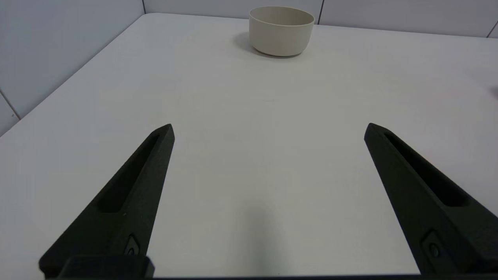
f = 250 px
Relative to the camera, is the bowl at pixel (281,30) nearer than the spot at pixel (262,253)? no
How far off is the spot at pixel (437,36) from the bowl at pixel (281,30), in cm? 44 cm
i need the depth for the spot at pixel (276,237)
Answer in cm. 19 cm
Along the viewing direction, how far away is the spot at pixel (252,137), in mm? 274 mm
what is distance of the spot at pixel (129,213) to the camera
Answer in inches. 3 in
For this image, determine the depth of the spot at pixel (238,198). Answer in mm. 214 mm
